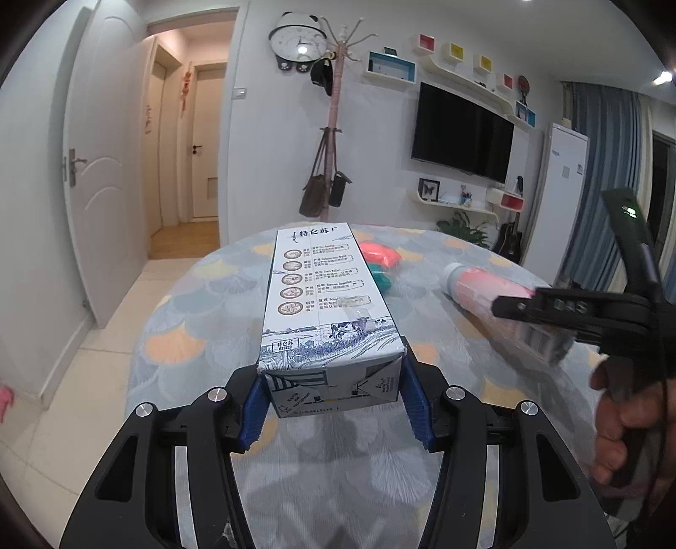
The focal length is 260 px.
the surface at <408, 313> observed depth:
0.27 metres.
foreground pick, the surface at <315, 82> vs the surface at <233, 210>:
The surface at <315, 82>.
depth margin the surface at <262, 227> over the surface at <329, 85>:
0.56 metres.
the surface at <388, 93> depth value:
1.54 metres.
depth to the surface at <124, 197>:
1.45 metres.
